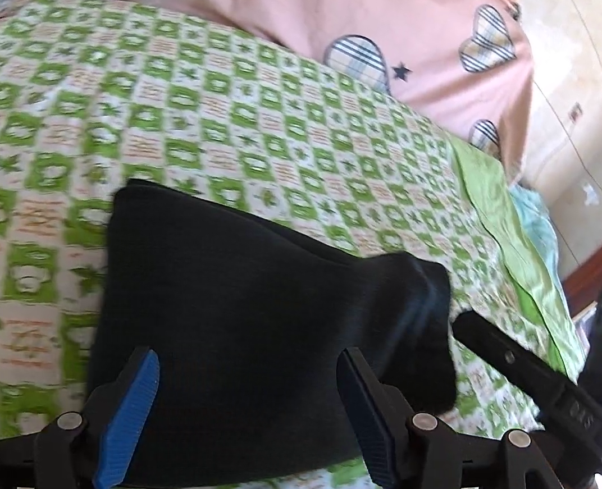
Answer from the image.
Input: Pick the nearer of point (11, 242) and point (25, 128). Tell me briefly.
Output: That would be point (11, 242).
Input: how far point (293, 486) from point (25, 128)
Tell me briefly.
Output: Straight line: 354 mm.
Input: distance point (121, 142) and point (147, 152)
Tell me briefly.
Output: ~27 mm
Input: Let me know the depth of point (240, 2). Tell me briefly.
Output: I'd estimate 446 mm.
Input: Relative to the camera, is point (147, 152) farther off than point (293, 486)? Reply YES or NO.
Output: YES
Input: Of point (341, 64) and point (121, 142), which one is farther from the camera? Tell me briefly.
Output: Point (341, 64) sits farther back.
